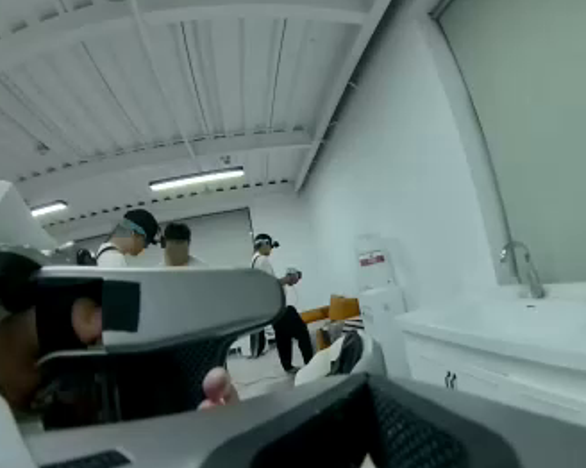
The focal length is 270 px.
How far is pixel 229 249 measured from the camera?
16.464ft

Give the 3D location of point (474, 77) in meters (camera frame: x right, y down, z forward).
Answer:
(0.944, -0.911, 1.159)

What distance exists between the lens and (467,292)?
126.3cm

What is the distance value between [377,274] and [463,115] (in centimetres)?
137.5

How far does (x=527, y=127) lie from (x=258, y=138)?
304.6 centimetres

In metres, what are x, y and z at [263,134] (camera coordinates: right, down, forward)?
(-0.407, -1.253, 3.460)

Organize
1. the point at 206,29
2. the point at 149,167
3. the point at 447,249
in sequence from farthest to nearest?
the point at 149,167, the point at 206,29, the point at 447,249

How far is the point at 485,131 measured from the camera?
1.156m

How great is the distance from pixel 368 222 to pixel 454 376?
1815 millimetres

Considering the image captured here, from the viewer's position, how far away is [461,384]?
2.576ft

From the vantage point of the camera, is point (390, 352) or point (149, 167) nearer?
point (390, 352)

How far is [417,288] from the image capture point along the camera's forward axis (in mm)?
1819

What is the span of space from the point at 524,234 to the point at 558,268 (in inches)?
9.52

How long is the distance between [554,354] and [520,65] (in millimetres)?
1290

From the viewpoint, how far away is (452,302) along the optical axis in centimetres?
114.4

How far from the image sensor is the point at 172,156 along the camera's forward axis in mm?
3273

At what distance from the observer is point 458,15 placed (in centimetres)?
115.9

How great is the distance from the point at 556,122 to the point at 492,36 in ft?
2.043

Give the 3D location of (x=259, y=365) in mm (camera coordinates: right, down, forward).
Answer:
(-568, 1945, 3928)

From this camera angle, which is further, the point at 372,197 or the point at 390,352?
the point at 372,197

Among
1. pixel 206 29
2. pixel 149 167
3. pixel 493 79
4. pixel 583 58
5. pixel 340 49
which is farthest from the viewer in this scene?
pixel 149 167

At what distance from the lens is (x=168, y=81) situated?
2271 mm

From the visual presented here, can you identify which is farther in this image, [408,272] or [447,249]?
[408,272]
